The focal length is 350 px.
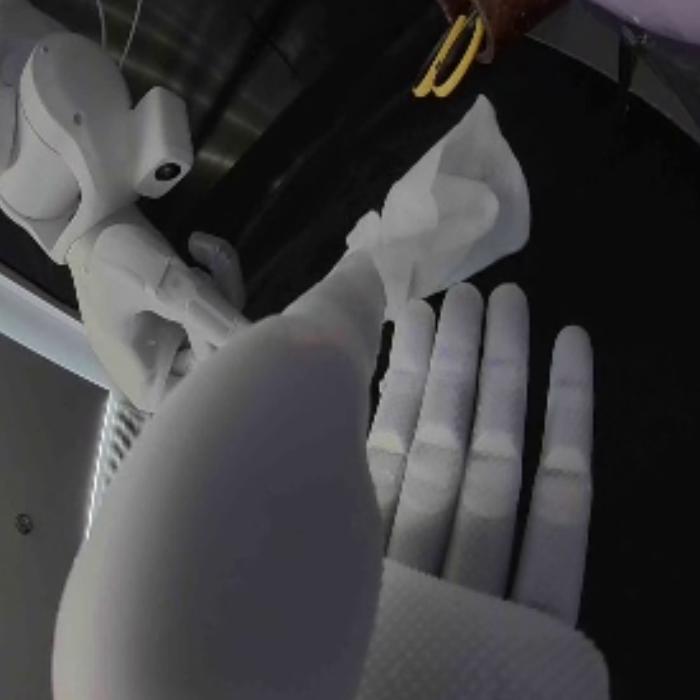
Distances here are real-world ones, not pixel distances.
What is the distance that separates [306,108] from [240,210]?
402mm

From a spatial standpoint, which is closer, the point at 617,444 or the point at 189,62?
the point at 617,444

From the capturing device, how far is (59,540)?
896 mm

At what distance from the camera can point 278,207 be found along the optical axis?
3.789 ft

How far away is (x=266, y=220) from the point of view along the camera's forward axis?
118.3 cm

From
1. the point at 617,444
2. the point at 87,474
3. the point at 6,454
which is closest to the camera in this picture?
the point at 617,444

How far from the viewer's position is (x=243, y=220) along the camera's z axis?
127.3 cm

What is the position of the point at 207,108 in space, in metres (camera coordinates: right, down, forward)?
(-0.473, -0.688, 1.032)

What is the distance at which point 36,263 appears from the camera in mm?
1067

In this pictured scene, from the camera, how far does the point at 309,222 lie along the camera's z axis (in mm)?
1033

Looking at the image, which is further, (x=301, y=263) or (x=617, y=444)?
(x=301, y=263)

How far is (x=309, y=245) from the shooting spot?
998mm

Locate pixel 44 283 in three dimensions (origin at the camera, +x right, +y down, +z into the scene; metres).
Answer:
(-1.337, -0.273, 1.137)

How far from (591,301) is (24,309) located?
5.916ft

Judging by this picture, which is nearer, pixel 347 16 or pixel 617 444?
pixel 617 444

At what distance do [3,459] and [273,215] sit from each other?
1.238 metres

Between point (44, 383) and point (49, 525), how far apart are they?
463 millimetres

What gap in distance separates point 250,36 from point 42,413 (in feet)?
4.405

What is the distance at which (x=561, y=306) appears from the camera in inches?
18.53

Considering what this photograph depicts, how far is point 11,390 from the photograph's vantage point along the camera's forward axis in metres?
0.900

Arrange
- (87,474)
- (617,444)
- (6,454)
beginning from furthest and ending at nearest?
(87,474) → (6,454) → (617,444)

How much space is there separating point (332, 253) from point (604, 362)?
68.1 cm

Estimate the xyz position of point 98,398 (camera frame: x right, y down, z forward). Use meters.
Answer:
(-1.089, 0.150, 1.228)
